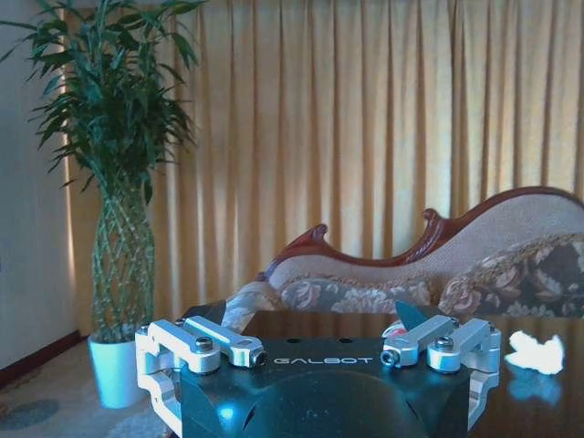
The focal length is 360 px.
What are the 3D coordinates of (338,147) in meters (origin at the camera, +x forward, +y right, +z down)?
(2.383, 0.299, -0.500)

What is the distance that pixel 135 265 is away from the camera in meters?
1.830

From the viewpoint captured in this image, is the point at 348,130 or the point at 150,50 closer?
the point at 150,50

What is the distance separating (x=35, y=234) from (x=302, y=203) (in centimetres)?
173.0

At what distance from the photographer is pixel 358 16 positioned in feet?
7.591

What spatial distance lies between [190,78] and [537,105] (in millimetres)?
2277

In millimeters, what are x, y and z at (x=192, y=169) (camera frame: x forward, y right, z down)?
(2496, -701, -372)

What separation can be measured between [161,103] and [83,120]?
0.373m

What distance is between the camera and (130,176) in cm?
183.0

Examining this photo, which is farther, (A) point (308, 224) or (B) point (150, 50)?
(A) point (308, 224)

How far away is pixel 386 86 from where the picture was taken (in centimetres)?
232.5

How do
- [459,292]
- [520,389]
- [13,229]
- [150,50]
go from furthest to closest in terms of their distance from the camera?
1. [13,229]
2. [150,50]
3. [459,292]
4. [520,389]

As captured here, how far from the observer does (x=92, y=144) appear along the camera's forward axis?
171.9 cm

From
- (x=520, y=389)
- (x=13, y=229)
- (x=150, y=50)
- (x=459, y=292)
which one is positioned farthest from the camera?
(x=13, y=229)

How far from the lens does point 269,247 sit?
8.170 feet

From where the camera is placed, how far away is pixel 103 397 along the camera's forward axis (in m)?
1.813

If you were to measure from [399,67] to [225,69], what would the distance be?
1145 mm

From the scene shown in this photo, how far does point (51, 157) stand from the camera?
234.1cm

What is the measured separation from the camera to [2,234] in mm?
2056

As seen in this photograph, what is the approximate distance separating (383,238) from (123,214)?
1579 mm

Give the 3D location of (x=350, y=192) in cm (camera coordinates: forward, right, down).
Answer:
(239.1, 37.8, -20.4)

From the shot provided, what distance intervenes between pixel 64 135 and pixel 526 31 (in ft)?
10.223
